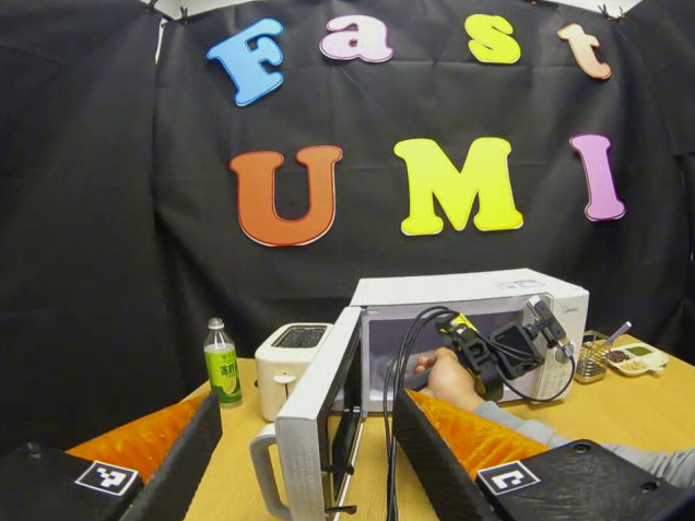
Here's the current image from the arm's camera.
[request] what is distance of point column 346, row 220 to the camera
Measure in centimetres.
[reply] 88.6 centimetres
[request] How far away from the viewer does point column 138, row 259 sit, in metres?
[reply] 0.789 metres
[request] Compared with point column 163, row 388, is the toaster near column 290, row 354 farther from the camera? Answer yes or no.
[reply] No
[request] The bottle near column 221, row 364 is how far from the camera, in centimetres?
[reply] 55.7 centimetres
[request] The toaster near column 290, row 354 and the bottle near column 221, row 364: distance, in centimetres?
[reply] 14.4 centimetres
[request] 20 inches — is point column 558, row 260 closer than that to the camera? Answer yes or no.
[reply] No
